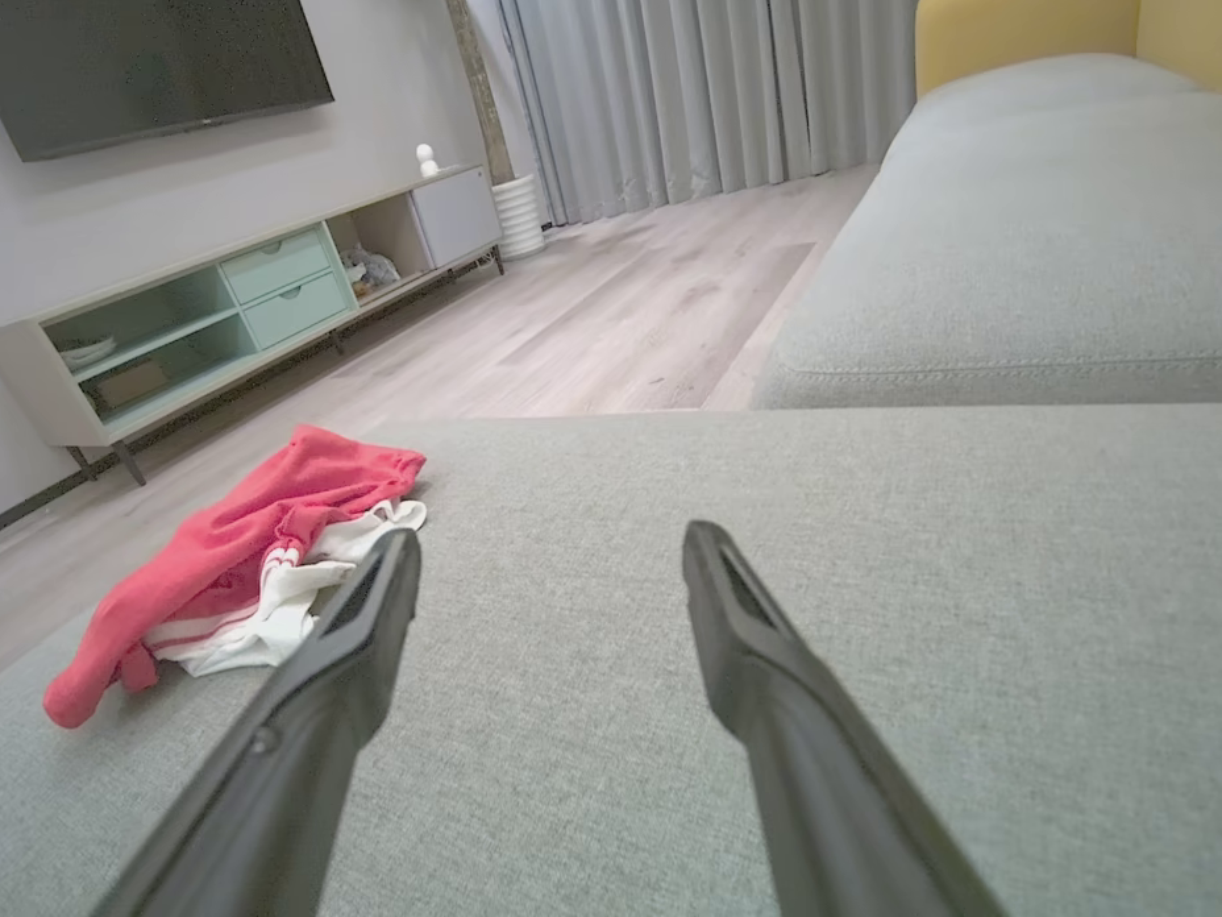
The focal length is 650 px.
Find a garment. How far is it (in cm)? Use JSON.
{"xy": [252, 638], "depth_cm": 29.7}
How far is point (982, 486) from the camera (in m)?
0.266
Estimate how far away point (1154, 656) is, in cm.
17.7
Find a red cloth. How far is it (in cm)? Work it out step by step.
Location: (327, 477)
Opposite edges: (48, 688), (372, 445)
Size in pixels = sqrt((372 - 48)^2 + (688 - 445)^2) = 405 px
Physical size ≈ 21.2 cm
Distance from the camera = focal length * physical size / size in pixels = 650 * 21.2 / 405 = 34.0 cm
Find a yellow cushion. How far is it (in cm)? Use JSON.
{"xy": [1217, 9], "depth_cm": 114.3}
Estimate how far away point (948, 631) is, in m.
0.205
